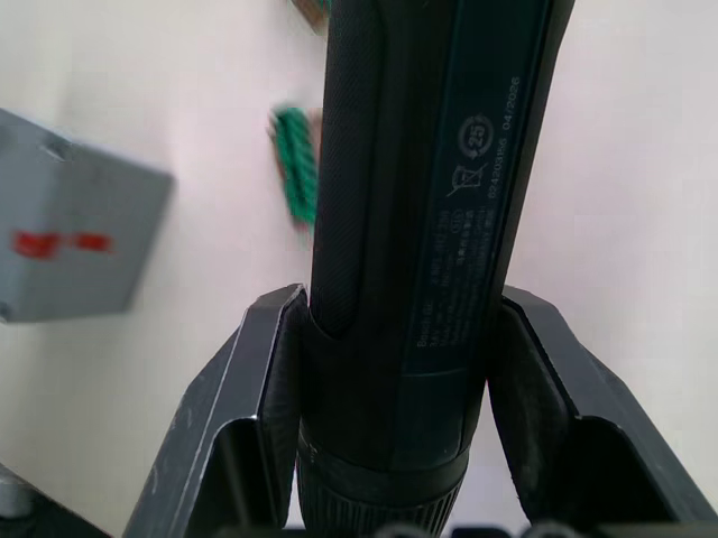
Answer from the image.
**Which object lies further away from the lens, the spot at pixel (172, 216) or the spot at pixel (73, 220)?
A. the spot at pixel (172, 216) B. the spot at pixel (73, 220)**
A

**I need the depth offset of the spot at pixel (291, 209) relative to the spot at pixel (373, 161), please.
A. 108 mm B. 59 mm**
A

**camera to the spot at pixel (373, 20) distance pls
A. 60 mm B. 34 mm C. 108 mm D. 193 mm**
A

**Need depth of the spot at pixel (305, 336) from the camera.
A. 169 mm B. 79 mm**
B

